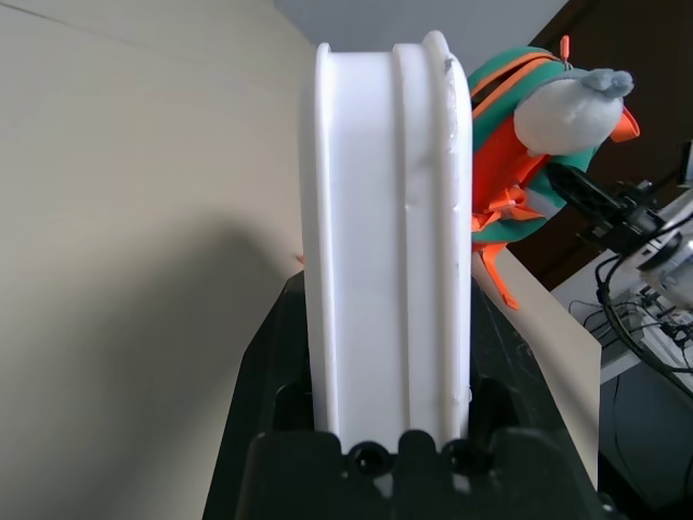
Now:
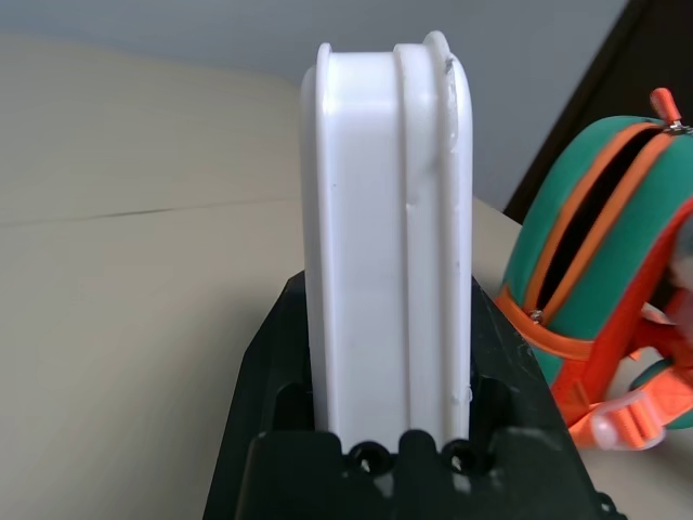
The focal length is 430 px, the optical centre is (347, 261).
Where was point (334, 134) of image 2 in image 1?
moved
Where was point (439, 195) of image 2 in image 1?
moved
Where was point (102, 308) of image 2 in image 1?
out of view
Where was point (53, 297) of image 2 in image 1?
out of view
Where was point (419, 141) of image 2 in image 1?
moved
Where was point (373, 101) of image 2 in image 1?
moved
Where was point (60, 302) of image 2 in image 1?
out of view
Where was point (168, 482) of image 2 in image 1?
[8, 335]
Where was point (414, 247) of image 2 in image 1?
moved
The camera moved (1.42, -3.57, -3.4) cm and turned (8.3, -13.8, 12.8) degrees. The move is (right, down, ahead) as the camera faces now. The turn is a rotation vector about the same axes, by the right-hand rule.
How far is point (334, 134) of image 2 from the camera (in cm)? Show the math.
Match in image 1: it moved, so can't triangulate
Estimated depth ≈ 7.9 cm
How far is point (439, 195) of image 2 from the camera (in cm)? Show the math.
Match in image 1: it moved, so can't triangulate
Estimated depth ≈ 8.2 cm
